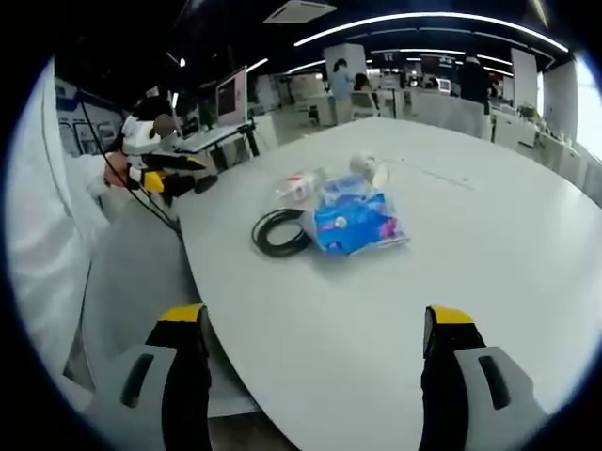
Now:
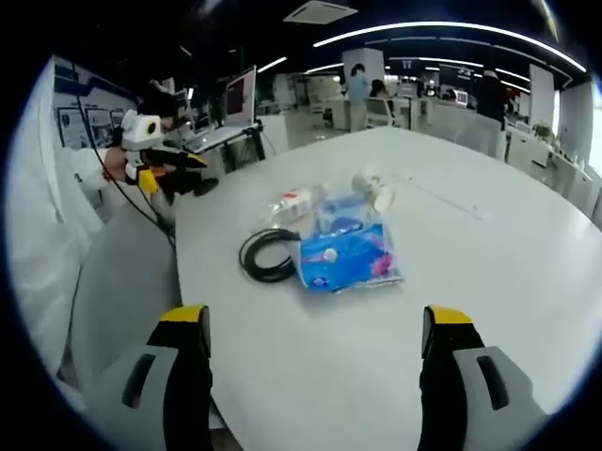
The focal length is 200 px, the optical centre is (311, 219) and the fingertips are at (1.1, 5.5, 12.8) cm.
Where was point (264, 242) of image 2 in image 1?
[273, 223]
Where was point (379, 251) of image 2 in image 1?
[383, 217]
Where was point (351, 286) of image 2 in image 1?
[363, 247]
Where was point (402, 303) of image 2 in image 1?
[409, 263]
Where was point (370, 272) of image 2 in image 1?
[378, 234]
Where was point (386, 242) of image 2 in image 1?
[389, 209]
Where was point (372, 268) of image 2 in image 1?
[379, 231]
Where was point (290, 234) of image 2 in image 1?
[297, 212]
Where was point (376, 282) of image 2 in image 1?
[385, 242]
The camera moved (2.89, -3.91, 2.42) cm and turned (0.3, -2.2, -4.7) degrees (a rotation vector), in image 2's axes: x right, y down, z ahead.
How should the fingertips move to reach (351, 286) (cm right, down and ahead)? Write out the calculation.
Match in image 1: (363, 247)
Lens distortion: too large to triangulate
Depth by eye ≈ 24.2 cm
Right of the camera ≈ 5.1 cm
Down from the camera ≈ 8.5 cm
Offset = (right, down, depth) - fingertips = (5.1, 8.5, 24.2) - (1.1, 5.5, 12.8) = (4.0, 3.0, 11.4) cm
Between the fingers? no
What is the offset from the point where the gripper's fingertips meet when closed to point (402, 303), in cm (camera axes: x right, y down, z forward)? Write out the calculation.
Match in image 1: (409, 263)
Lens distortion: too large to triangulate
Depth by eye ≈ 23.1 cm
Right of the camera ≈ 12.1 cm
Down from the camera ≈ 11.3 cm
Offset = (right, down, depth) - fingertips = (12.1, 11.3, 23.1) - (1.1, 5.5, 12.8) = (11.0, 5.8, 10.3) cm
Between the fingers? no
